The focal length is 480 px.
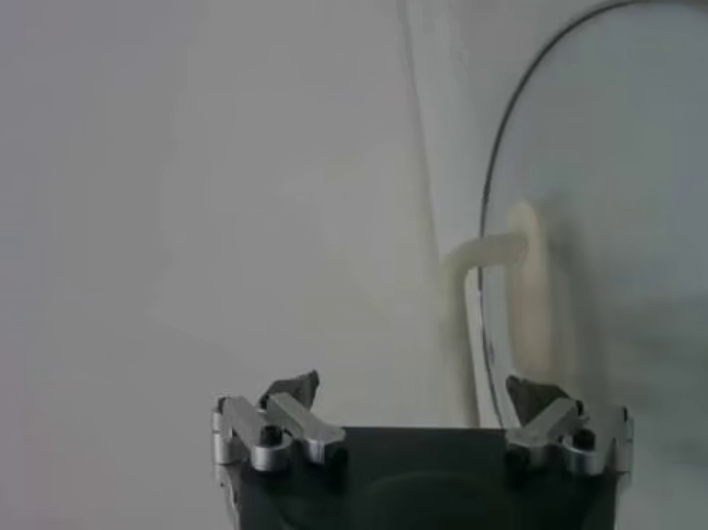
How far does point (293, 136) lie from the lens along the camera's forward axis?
1.771 ft

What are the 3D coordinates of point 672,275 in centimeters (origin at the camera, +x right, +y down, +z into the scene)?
(11.5, 0.4, 16.0)

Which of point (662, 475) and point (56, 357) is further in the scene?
point (56, 357)

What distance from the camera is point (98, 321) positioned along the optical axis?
493 millimetres

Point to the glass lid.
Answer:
[682, 216]

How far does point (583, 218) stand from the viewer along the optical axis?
0.700 feet

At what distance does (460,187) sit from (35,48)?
481 millimetres

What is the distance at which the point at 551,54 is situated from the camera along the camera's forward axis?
22.7cm

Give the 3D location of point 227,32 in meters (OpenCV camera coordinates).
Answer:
(-0.143, -0.265, 0.554)

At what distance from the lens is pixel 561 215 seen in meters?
0.24

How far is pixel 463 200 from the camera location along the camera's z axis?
0.39m

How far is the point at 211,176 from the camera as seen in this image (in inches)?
20.69

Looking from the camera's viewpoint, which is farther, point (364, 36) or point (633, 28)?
point (364, 36)

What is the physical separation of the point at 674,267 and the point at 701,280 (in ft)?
0.04

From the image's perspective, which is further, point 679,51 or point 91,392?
point 91,392

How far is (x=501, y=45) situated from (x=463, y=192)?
13.0 cm

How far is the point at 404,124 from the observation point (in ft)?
1.81

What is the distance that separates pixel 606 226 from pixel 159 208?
1.473 ft
